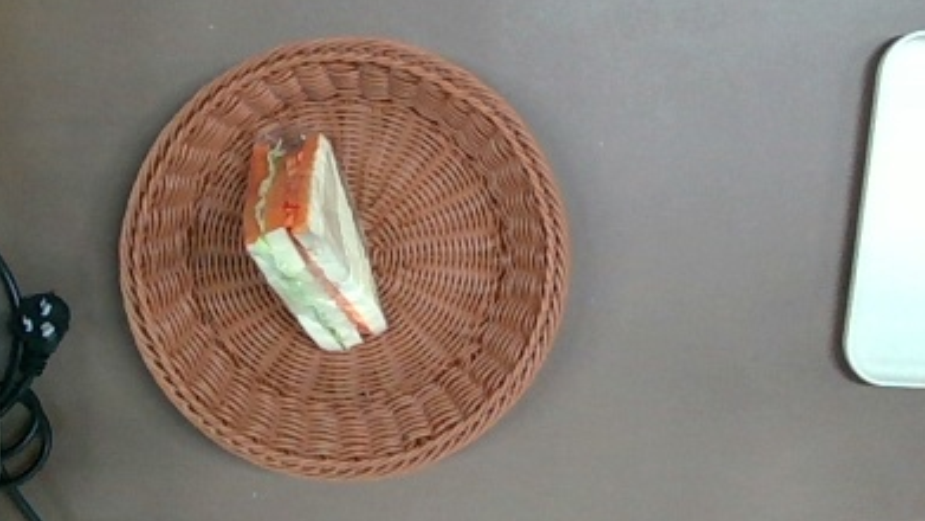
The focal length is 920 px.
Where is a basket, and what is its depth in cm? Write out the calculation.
Location: (445, 174)
Edges: (121, 258), (568, 258)
Apparent span = 568 - 121 = 447 px
Physical span ~ 29.3 cm
Depth = focal length * physical span / apparent span = 920 * 29.3 / 447 = 60.3 cm
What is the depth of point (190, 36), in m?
0.629
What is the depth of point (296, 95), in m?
0.613
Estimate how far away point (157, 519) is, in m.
0.659
